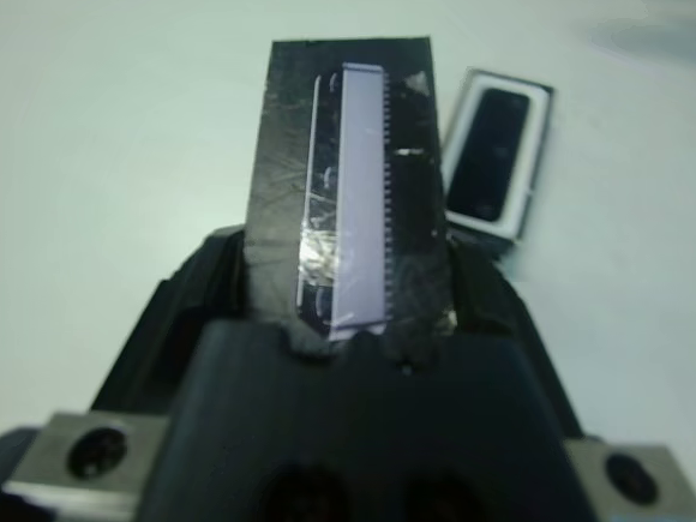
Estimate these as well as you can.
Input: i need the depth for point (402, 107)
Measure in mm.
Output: 107 mm or so.
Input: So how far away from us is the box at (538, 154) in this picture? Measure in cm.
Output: 20.4 cm or so.
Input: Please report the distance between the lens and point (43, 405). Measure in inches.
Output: It's 6.4 in away.
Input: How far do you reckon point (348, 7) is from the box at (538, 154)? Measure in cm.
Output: Around 19.6 cm, point to point.
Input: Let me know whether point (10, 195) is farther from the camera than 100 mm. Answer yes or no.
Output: yes
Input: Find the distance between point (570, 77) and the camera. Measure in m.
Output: It's 0.247 m away.
